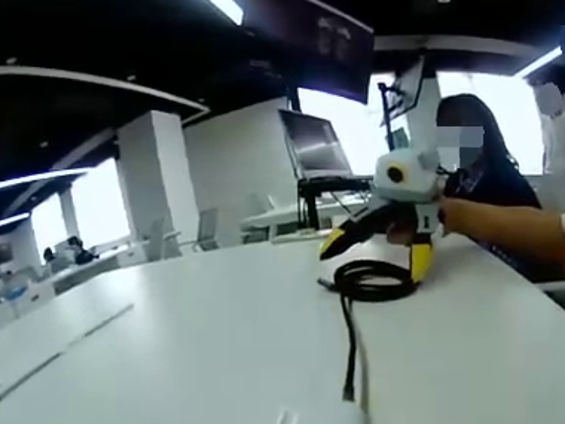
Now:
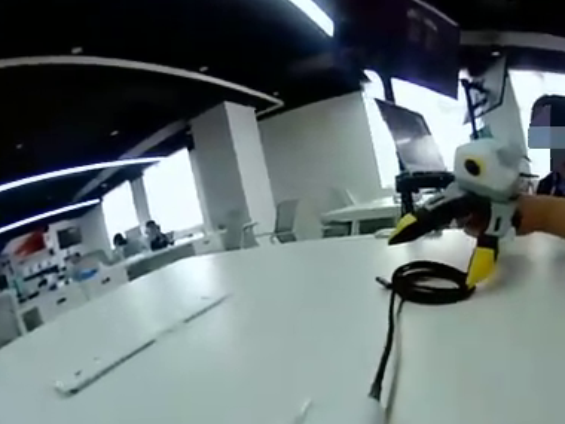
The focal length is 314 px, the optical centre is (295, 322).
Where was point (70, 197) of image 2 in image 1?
[1, 211]
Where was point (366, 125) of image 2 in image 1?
hidden
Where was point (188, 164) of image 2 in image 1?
[114, 174]
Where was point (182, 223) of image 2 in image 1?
[108, 236]
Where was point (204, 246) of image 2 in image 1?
[128, 258]
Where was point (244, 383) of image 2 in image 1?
[119, 380]
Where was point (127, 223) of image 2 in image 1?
[56, 237]
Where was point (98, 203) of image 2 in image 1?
[28, 217]
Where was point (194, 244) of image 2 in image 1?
[118, 257]
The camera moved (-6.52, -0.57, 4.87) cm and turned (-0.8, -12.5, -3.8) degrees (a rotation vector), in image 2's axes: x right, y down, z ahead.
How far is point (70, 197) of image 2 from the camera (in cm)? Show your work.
Same point in image 1: (1, 211)
Lens distortion: too large to triangulate
Depth by eye: about 514.6 cm
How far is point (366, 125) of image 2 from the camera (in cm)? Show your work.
Same point in image 1: hidden, so can't triangulate
Depth by eye: about 400.2 cm
